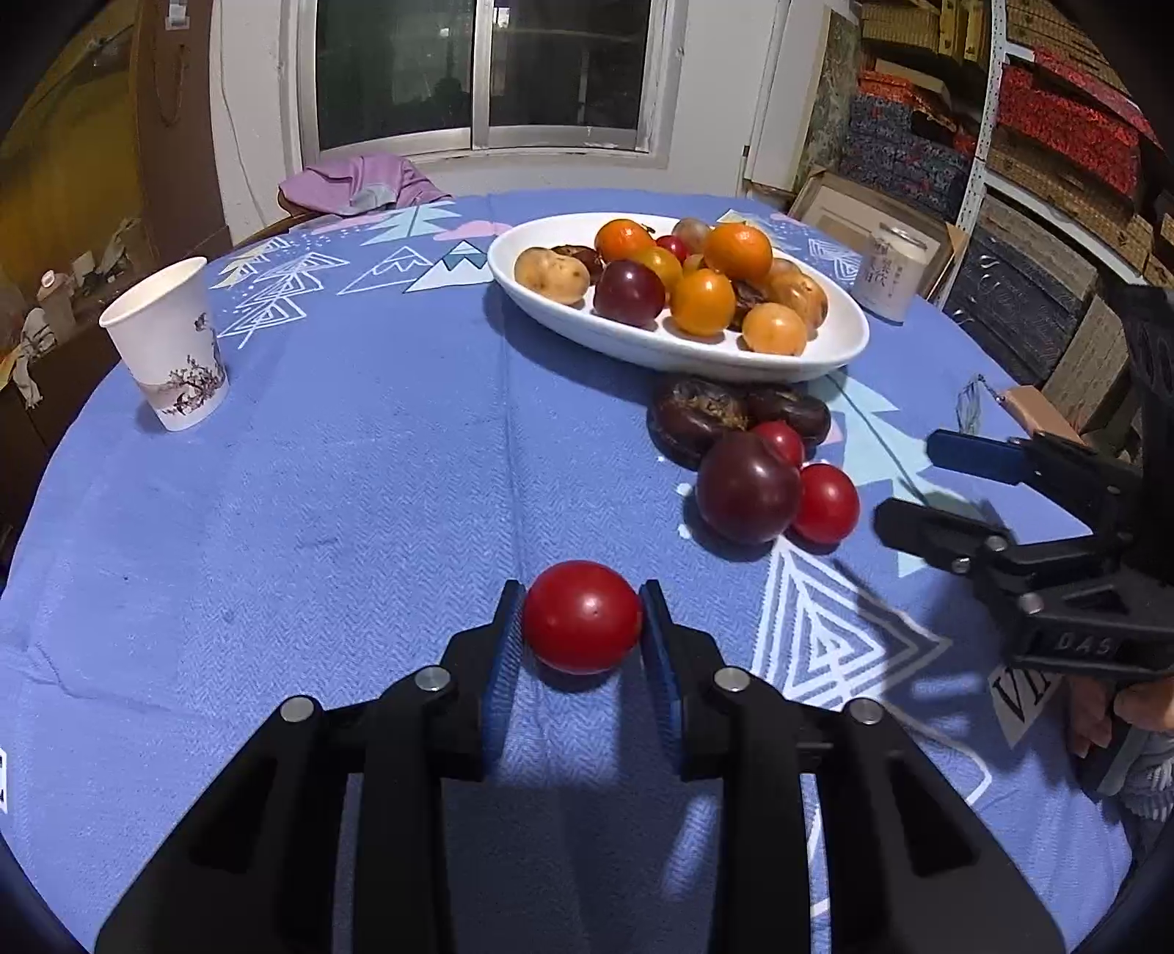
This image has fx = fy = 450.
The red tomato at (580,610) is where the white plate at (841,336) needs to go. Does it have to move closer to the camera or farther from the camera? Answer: closer
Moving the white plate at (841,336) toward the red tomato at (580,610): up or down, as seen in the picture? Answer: down
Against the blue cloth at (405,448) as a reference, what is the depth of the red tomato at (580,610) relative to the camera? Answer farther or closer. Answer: closer
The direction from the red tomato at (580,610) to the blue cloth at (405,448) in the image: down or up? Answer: up
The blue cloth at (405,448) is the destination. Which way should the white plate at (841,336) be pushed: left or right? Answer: left
